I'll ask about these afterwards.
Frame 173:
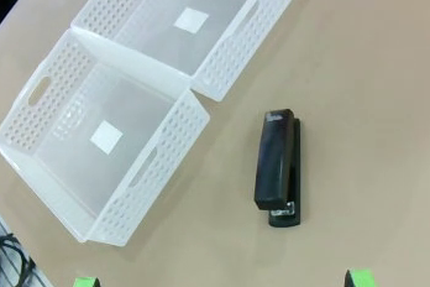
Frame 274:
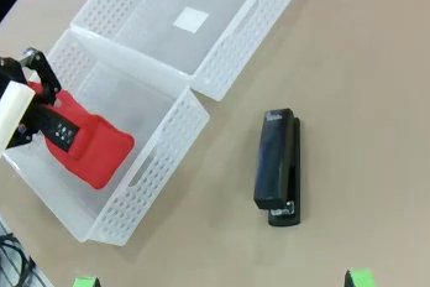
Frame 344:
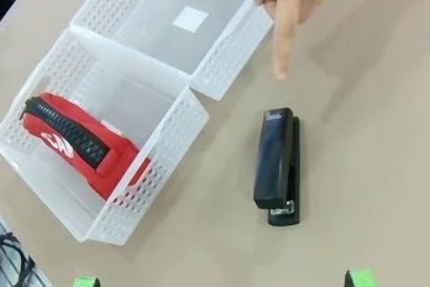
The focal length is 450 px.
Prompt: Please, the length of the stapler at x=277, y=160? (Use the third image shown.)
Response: The true length of the stapler at x=277, y=160, not its pixel size, is 11.9 centimeters.

